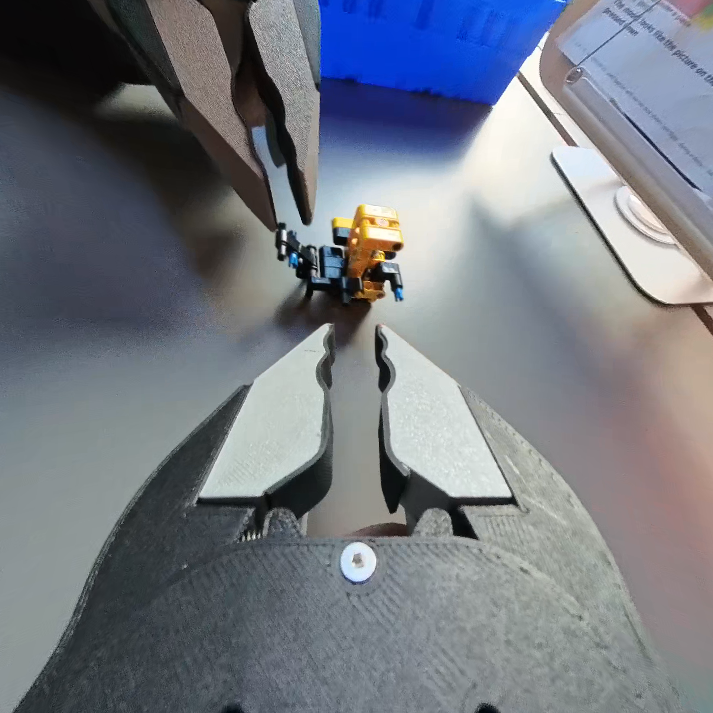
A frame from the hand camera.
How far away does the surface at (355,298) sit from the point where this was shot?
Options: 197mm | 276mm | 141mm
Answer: 197mm
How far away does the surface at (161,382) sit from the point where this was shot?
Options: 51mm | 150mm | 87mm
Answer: 150mm
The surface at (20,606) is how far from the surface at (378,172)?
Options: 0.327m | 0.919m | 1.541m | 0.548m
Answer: 0.327m
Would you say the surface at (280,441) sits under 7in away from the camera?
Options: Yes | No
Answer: Yes
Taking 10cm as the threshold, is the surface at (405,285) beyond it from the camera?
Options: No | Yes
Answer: Yes
